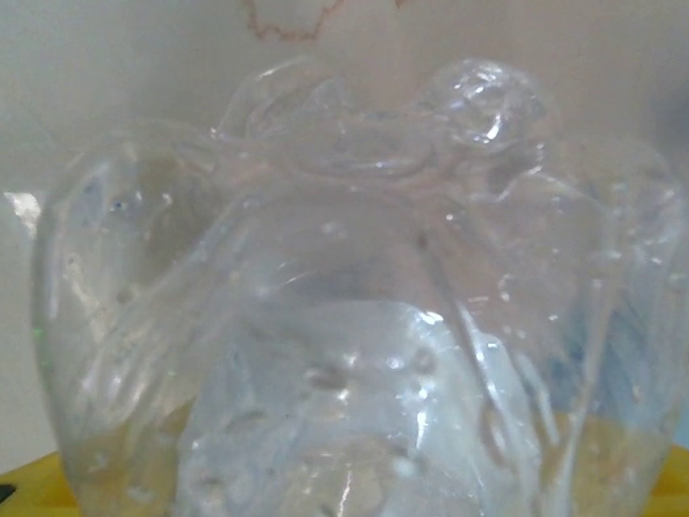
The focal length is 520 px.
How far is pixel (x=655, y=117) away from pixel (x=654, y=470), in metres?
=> 0.094
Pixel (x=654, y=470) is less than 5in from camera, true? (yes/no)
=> Yes.
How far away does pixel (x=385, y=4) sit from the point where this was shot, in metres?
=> 0.101
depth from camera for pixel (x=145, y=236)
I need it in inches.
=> 3.8
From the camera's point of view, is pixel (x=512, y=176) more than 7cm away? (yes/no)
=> Yes.
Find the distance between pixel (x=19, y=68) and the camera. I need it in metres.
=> 0.092
